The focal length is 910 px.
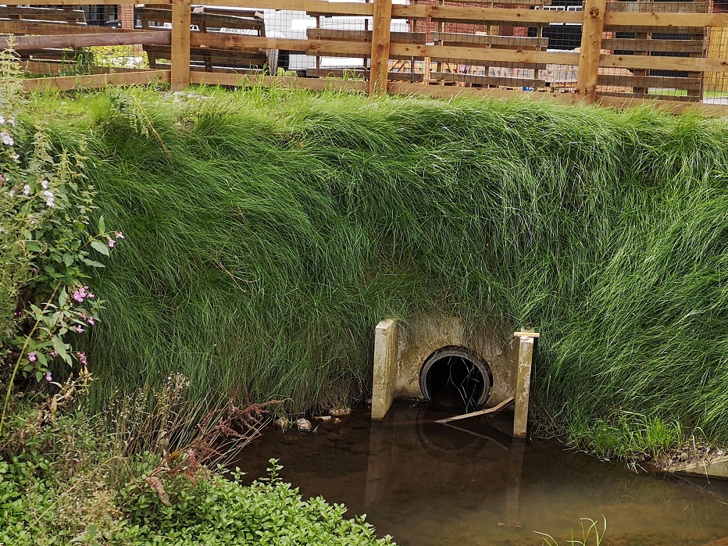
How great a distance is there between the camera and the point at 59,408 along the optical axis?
5624mm

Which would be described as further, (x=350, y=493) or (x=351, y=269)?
(x=351, y=269)

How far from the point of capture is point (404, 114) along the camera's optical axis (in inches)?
305

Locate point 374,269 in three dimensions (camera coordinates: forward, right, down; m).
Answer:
(7.40, 0.09, -0.03)

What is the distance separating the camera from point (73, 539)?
390cm

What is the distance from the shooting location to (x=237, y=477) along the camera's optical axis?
17.1 ft

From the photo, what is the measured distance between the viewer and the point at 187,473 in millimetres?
4611

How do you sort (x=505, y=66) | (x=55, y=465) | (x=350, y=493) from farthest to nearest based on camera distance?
1. (x=505, y=66)
2. (x=350, y=493)
3. (x=55, y=465)

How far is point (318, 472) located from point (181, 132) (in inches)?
109

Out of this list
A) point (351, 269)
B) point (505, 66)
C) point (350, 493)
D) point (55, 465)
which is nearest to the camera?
point (55, 465)

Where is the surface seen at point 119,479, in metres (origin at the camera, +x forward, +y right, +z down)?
(4.51, -1.20, 1.01)

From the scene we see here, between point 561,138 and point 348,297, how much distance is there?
2.23m

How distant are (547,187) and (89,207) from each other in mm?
3690

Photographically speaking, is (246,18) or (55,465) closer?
(55,465)

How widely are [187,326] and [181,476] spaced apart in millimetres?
2027

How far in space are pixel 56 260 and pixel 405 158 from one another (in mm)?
3136

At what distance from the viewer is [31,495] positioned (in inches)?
163

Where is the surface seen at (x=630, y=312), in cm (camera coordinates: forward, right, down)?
(690, 202, 30)

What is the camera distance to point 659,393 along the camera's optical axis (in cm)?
672

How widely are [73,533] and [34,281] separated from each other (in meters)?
1.89

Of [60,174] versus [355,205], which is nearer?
[60,174]

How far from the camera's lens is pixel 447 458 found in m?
6.74

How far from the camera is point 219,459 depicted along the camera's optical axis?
5972 millimetres
